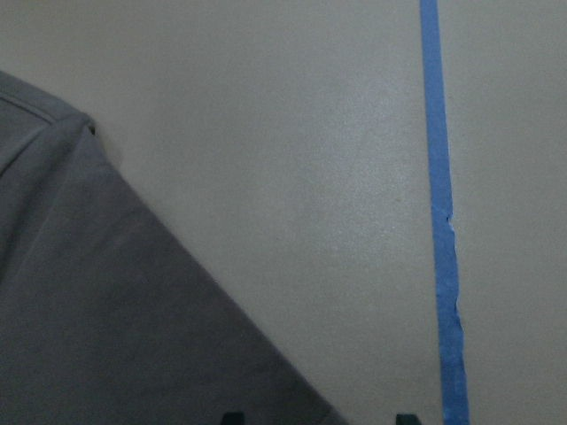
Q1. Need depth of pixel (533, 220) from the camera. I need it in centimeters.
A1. Roughly 18.7 cm.

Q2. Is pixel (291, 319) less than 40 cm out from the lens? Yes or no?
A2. yes

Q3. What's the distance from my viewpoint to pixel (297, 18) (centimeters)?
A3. 23.7 cm or so.

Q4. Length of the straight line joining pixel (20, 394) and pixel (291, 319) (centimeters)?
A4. Close to 11.4 cm.

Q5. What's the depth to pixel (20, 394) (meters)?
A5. 0.164 m or so.

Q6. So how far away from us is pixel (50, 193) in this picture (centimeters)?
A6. 19.8 cm from the camera.

